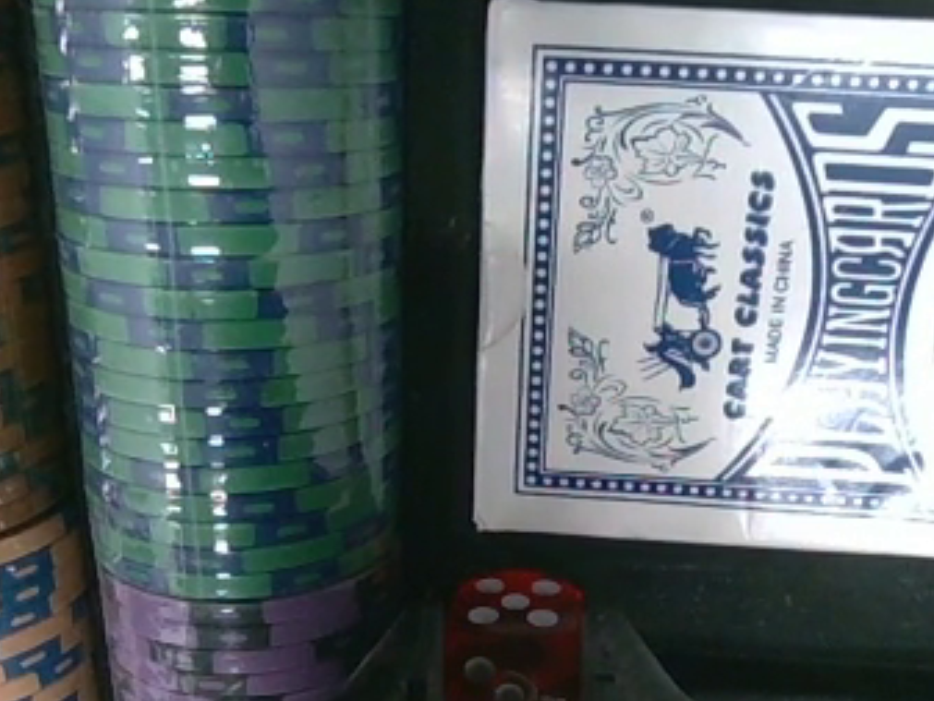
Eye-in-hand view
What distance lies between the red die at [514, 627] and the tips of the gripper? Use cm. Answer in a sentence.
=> The gap between the jaw tips and the red die at [514, 627] is about 0.8 centimeters.
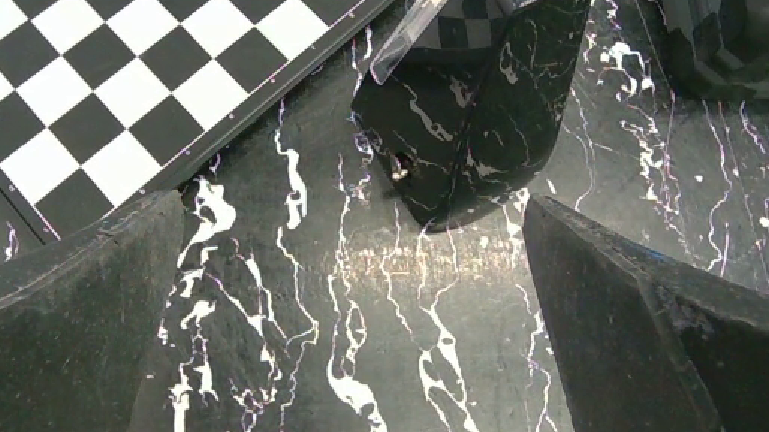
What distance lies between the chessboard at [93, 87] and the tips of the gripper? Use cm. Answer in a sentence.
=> The gap between the jaw tips and the chessboard at [93, 87] is about 28.9 centimeters.
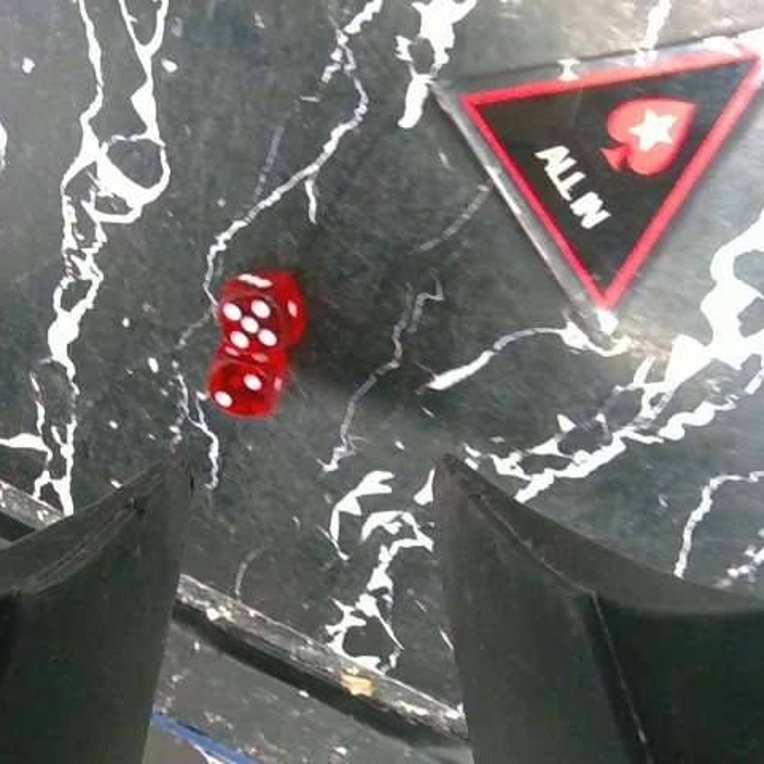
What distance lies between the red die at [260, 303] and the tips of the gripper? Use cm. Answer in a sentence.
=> The gap between the jaw tips and the red die at [260, 303] is about 4.3 centimeters.
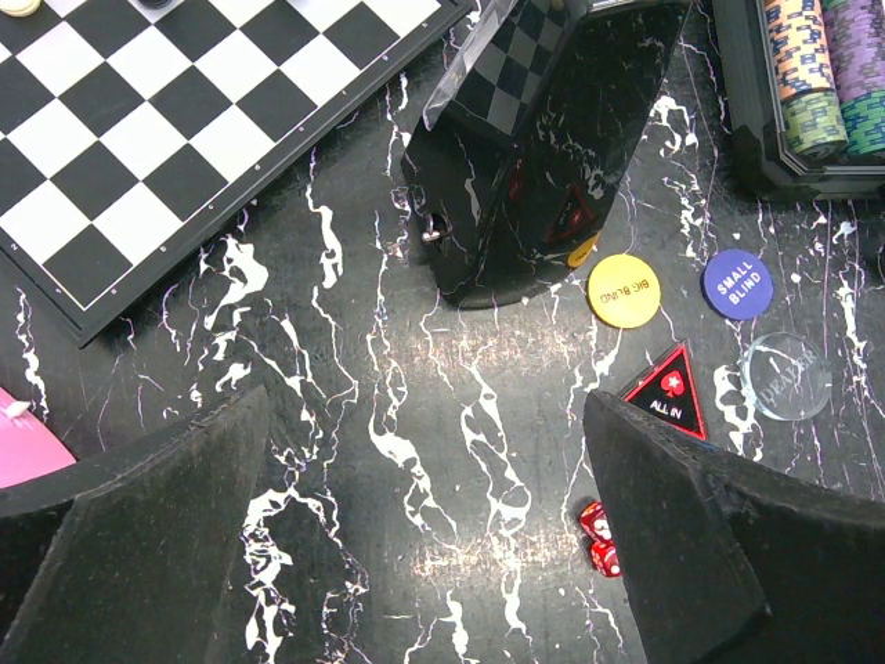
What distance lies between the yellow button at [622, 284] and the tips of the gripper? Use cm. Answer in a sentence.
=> The gap between the jaw tips and the yellow button at [622, 284] is about 23.8 centimeters.
